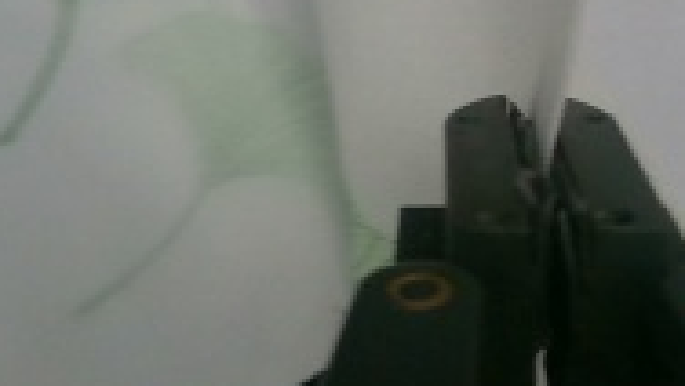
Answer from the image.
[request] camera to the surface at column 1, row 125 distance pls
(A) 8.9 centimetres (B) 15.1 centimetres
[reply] (B) 15.1 centimetres
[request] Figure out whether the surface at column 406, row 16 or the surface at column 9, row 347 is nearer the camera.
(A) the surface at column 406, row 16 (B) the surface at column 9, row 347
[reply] (B) the surface at column 9, row 347
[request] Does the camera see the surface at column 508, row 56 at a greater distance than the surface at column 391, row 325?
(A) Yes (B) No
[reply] (A) Yes
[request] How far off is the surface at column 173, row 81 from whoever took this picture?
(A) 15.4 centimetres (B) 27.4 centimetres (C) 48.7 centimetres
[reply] (A) 15.4 centimetres
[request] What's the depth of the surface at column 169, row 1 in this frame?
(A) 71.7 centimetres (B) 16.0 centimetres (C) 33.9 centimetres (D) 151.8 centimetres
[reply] (B) 16.0 centimetres
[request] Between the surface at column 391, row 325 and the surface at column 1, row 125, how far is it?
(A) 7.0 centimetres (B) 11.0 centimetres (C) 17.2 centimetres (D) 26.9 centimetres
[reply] (B) 11.0 centimetres
